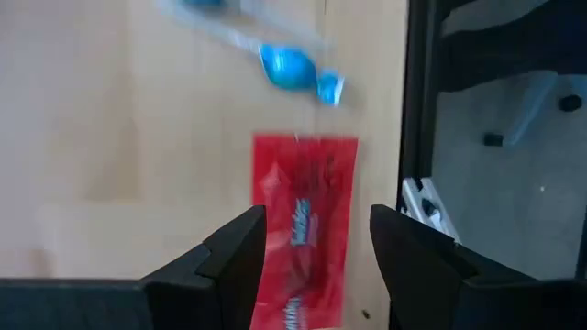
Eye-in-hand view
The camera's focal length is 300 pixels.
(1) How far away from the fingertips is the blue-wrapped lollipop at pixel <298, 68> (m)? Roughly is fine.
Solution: 0.07 m
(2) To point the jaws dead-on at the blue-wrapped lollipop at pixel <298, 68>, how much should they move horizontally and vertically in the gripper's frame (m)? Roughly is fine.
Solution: left: 0.01 m, up: 0.05 m
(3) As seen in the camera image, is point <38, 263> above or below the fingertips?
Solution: below
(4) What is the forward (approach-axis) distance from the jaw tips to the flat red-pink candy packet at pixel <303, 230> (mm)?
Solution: 49 mm
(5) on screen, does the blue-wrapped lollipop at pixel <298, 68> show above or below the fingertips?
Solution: above
